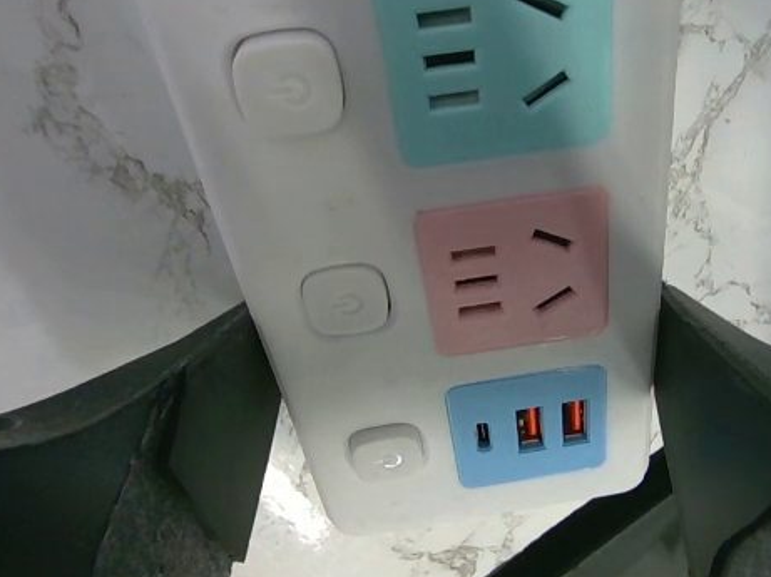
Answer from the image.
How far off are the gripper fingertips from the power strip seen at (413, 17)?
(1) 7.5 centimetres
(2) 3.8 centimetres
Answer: (1) 7.5 centimetres
